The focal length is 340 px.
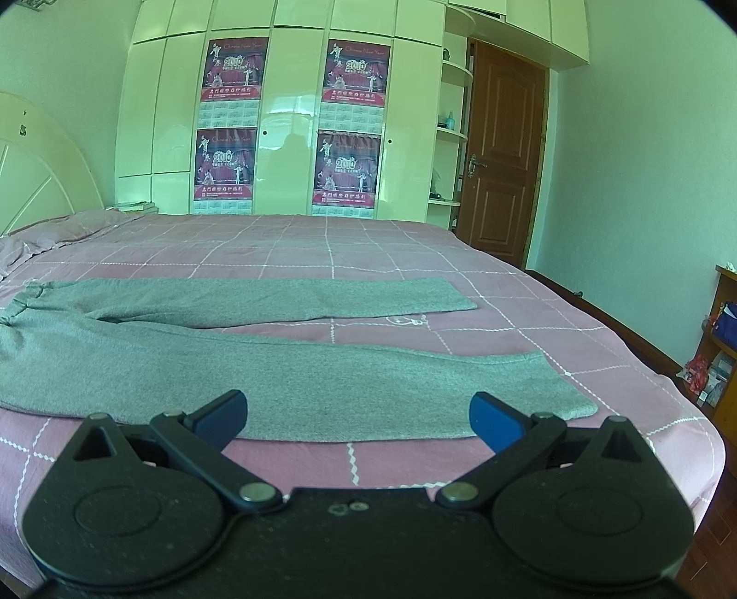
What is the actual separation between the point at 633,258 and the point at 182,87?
3095 millimetres

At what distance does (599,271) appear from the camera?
212.9cm

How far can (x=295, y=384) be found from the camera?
316 millimetres

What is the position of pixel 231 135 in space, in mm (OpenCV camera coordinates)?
(-781, -1078, 1739)

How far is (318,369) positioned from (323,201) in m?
1.830

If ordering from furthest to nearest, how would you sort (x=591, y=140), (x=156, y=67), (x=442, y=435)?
(x=591, y=140) → (x=156, y=67) → (x=442, y=435)

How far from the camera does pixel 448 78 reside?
1.990m

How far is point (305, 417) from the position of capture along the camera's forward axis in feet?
0.896

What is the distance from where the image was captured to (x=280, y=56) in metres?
1.576

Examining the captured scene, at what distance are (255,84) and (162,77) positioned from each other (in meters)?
0.636

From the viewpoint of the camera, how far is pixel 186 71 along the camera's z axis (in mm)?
1499

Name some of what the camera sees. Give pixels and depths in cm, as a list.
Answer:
- brown door (502, 152): 241.2 cm

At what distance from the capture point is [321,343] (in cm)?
39.7

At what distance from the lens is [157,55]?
1397mm

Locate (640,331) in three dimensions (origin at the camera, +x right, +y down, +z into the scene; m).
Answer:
(1.842, 0.094, 1.760)

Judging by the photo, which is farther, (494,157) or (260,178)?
(494,157)

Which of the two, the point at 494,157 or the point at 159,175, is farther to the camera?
the point at 494,157

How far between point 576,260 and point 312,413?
9.136 feet
